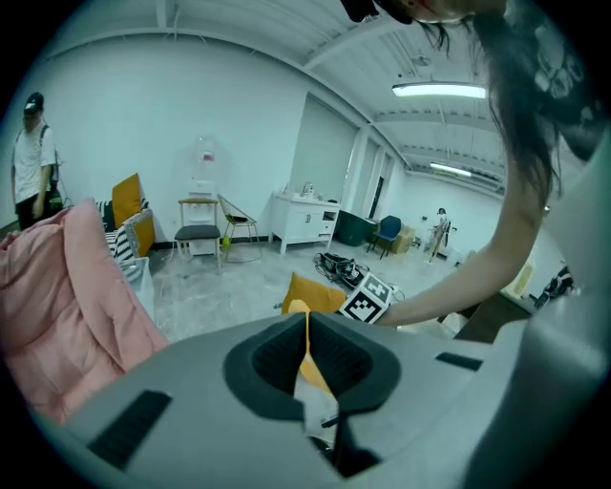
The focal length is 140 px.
### camera to pixel (288,225) distance pls
[A] 41 cm
[B] 87 cm
[C] 185 cm
[D] 395 cm
C

### Identify the one closer to the camera: pixel (368,157) or pixel (431,222).
[A] pixel (368,157)
[B] pixel (431,222)
A

### Checking: how far is pixel (319,155) from my camera right now?
[A] 481 cm
[B] 226 cm
[C] 106 cm
B

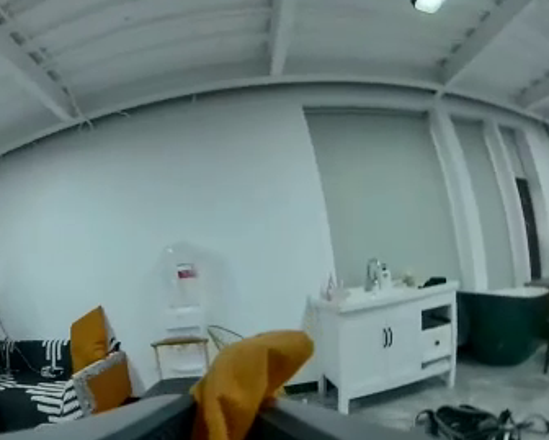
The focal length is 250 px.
### camera to pixel (142,161) distance pls
[A] 194 cm
[B] 91 cm
A

### Checking: how far is pixel (366,367) from my camera right now?
[A] 480 cm
[B] 140 cm
[C] 260 cm
[D] 76 cm
B

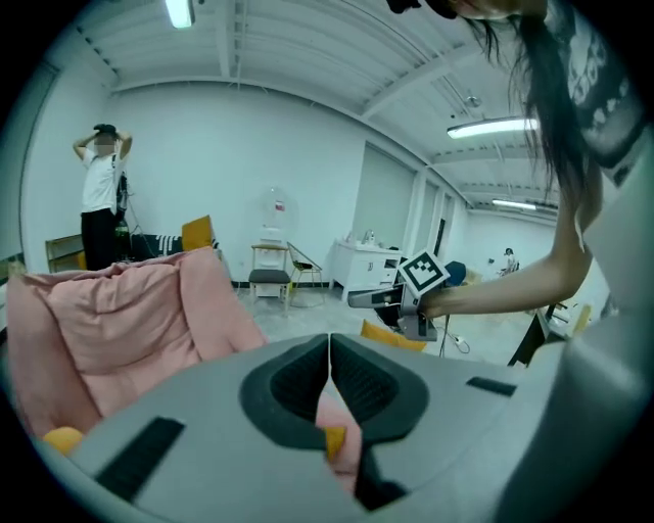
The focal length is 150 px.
### camera to pixel (367,282) distance pls
[A] 218 cm
[B] 54 cm
[C] 109 cm
A

### Checking: how far is pixel (349,294) from my camera right now?
[A] 226 cm
[B] 101 cm
[C] 339 cm
[D] 151 cm
A

